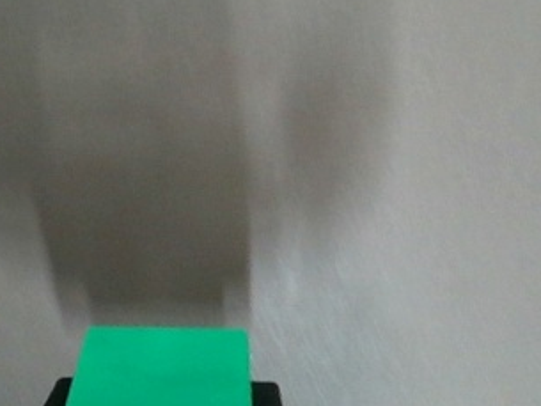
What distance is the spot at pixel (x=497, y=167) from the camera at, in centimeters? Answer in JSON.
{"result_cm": 17.4}
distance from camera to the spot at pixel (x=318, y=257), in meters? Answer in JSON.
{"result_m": 0.182}
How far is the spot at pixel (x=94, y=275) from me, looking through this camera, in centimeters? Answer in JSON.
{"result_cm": 18.0}
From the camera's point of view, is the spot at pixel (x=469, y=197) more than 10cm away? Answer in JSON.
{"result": true}
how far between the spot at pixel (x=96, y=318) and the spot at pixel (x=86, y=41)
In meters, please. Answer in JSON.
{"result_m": 0.075}
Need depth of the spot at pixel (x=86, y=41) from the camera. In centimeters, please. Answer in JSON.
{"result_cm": 15.6}
